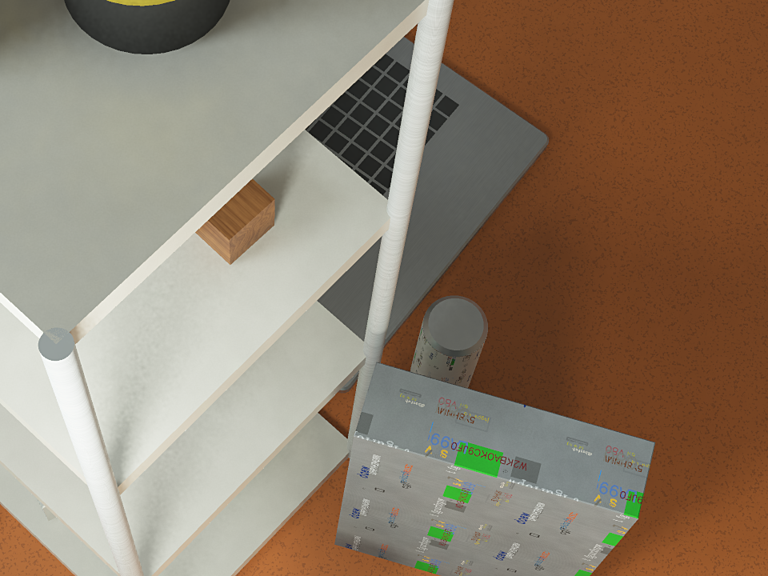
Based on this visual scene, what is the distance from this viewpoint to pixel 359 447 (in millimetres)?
1129

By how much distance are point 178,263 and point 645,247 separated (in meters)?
0.677

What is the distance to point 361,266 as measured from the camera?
1482mm

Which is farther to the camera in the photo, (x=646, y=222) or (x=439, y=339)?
(x=646, y=222)

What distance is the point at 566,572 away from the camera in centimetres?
127.4

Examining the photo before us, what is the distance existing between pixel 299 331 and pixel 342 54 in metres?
0.483

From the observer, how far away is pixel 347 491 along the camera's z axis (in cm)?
123.7

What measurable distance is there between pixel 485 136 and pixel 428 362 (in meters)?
0.273

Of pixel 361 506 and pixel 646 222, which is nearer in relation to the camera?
pixel 361 506

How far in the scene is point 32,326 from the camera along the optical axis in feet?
2.232

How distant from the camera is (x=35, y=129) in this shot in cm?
70.7

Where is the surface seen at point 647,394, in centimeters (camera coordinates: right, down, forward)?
(23.3, 9.4, 146.8)

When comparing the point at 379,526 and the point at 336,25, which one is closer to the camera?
the point at 336,25

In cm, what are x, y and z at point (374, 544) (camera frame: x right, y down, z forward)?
(-0.8, 21.0, 136.0)

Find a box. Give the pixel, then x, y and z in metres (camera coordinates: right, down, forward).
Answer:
(485, 482), at (0.068, 0.132, 1.123)

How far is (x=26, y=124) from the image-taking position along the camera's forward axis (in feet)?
2.321

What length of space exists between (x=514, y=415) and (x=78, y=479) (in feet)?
0.992

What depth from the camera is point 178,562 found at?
1.366m
